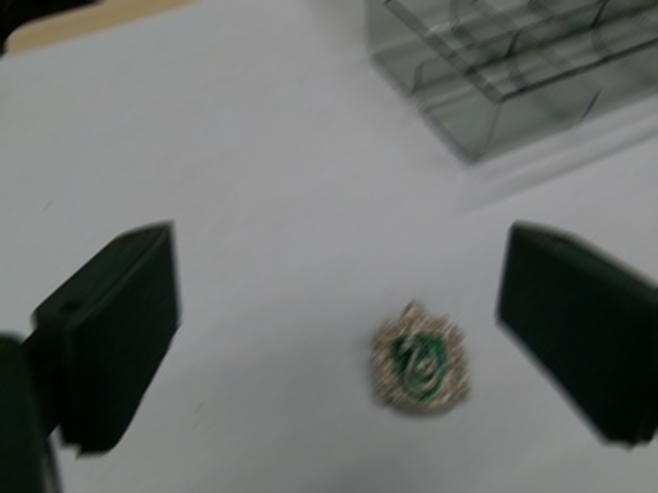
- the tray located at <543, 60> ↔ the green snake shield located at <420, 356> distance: 19.7cm.
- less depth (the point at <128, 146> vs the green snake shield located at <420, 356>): The green snake shield located at <420, 356>.
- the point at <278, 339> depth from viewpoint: 18.1cm.
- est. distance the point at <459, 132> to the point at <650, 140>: 9.8cm.
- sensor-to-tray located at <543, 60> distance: 26.0cm.
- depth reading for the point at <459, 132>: 22.5cm.
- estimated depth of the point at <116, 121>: 26.7cm.
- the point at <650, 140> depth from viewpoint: 23.1cm.
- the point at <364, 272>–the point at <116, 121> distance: 18.5cm.
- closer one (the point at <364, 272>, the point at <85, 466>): The point at <85, 466>.
